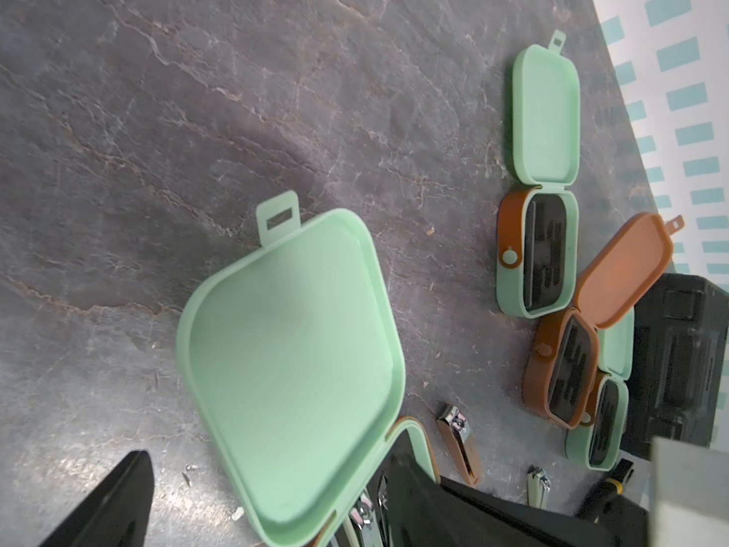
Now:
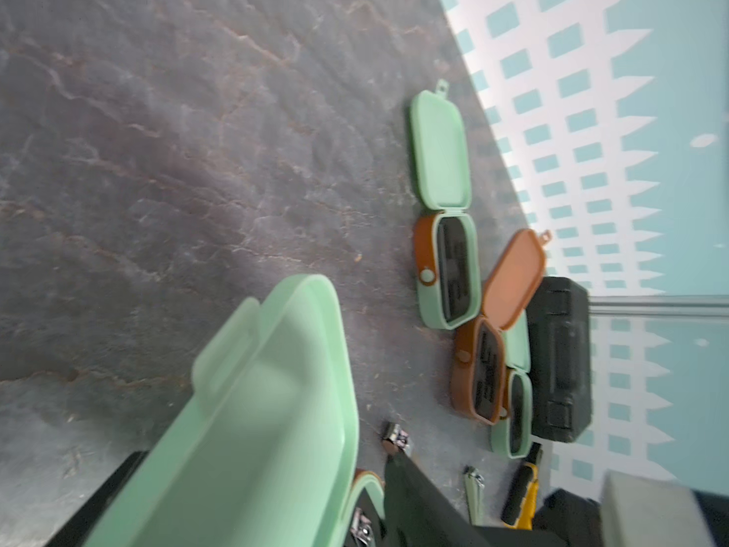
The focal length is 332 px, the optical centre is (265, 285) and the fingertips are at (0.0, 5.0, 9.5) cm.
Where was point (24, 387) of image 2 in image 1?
[120, 313]
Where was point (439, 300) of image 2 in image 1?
[521, 286]
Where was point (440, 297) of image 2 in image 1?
[523, 283]
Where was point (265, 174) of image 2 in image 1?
[338, 138]
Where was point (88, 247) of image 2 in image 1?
[173, 201]
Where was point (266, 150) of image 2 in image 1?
[342, 113]
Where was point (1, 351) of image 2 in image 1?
[104, 282]
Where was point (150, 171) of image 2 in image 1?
[229, 133]
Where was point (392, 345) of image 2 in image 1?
[459, 327]
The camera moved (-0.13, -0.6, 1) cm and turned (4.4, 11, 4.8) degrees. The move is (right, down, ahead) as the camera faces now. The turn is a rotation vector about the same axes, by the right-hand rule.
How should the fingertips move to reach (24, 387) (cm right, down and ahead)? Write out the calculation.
Match in image 1: (120, 313)
Lens distortion: small, but non-square pixels can throw off triangulation
Estimated depth ≈ 12.5 cm
Right of the camera ≈ -9.1 cm
Down from the camera ≈ 3.6 cm
From the fingertips = (right, down, depth) - fingertips = (-9.1, 3.6, 12.5) - (0.0, 5.0, 9.5) = (-9.1, -1.4, 3.0) cm
If I closed now, would that point be between the fingertips? no
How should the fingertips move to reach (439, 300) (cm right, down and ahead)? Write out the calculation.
Match in image 1: (521, 286)
Lens distortion: small
Corrected for the turn = (521, 286) rotated by (-4.4, -11, -4.8) degrees = (432, 293)
Parallax in x = 432 - 439 = -7 px, too small to triangulate
Estimated depth ≈ 30.7 cm
Right of the camera = (x - centre x) * depth / focal length = (439 - 265) * 30.7 / 332 = 16.1 cm
Down from the camera = (y - centre y) * depth / focal length = (300 - 285) * 30.7 / 332 = 1.4 cm
From the fingertips = (right, down, depth) - fingertips = (16.1, 1.4, 30.7) - (0.0, 5.0, 9.5) = (16.1, -3.6, 21.2) cm
If I closed now, would that point be between the fingertips? no
